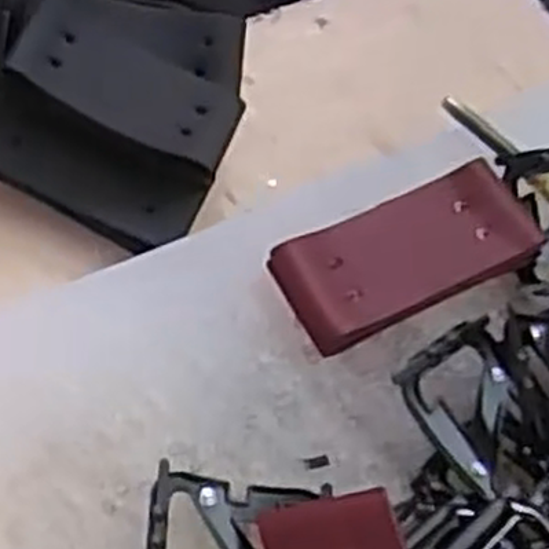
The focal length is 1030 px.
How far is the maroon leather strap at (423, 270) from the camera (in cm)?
25.0
